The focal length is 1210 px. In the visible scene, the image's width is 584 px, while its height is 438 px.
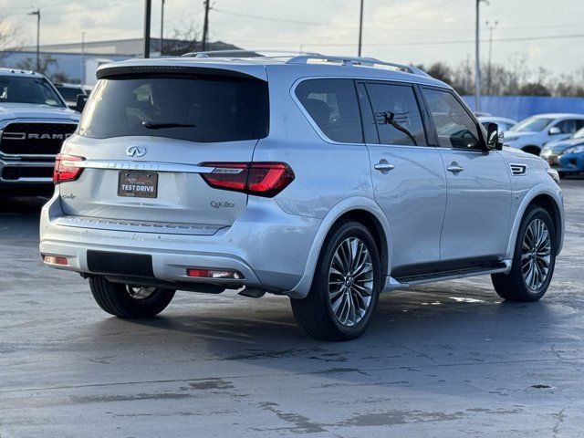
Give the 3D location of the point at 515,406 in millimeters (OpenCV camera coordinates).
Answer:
(1209, 1016, 6562)

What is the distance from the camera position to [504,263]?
9883 millimetres

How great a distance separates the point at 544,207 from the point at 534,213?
0.44 metres

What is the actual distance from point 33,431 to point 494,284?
5.54m

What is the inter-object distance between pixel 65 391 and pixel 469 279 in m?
6.08

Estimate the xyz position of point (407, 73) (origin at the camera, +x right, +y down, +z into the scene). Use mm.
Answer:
(882, -1112, 9250)

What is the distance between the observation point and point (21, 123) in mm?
16797

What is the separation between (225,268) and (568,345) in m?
2.59

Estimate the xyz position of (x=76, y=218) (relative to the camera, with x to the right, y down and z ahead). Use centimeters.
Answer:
(-144, 0, 807)

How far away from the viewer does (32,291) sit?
33.8ft

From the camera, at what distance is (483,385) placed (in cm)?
706

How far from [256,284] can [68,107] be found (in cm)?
1248

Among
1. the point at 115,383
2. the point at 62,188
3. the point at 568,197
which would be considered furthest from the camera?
the point at 568,197

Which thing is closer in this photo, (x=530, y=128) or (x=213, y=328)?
(x=213, y=328)

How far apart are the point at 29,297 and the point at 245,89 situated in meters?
3.24

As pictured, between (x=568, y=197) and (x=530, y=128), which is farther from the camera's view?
(x=530, y=128)

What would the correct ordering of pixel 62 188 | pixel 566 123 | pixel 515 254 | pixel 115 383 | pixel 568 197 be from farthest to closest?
pixel 566 123 > pixel 568 197 > pixel 515 254 > pixel 62 188 > pixel 115 383

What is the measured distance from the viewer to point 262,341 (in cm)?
826

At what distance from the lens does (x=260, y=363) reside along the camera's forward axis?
7.52 metres

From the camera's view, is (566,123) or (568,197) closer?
(568,197)

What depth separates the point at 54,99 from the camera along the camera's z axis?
18.8 m

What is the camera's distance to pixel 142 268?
7.61 meters

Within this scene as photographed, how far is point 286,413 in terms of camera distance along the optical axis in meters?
6.25
